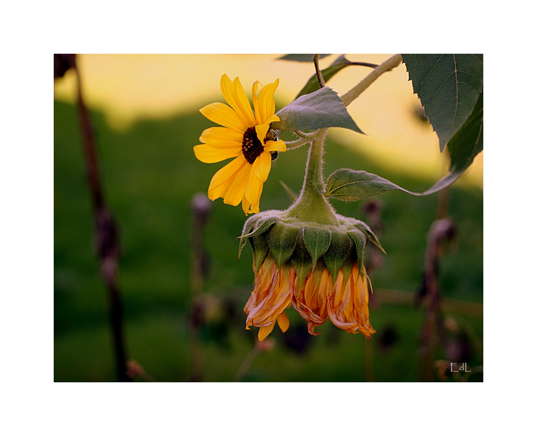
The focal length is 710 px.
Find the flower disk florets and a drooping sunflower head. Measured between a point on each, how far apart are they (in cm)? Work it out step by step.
Flower disk florets: at (251, 145), depth ≈ 48.0 cm
Drooping sunflower head: at (308, 273), depth ≈ 46.4 cm
Gap in the image plane ≈ 9.3 cm
Depth gap = 48.0 - 46.4 = 1.6 cm
Distance = sqrt(gap in the image plane^2 + depth gap^2) = sqrt(9.3^2 + 1.6^2) = 9.4 cm
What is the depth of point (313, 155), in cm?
48.8
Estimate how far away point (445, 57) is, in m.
0.504
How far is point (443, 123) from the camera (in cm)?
47.5
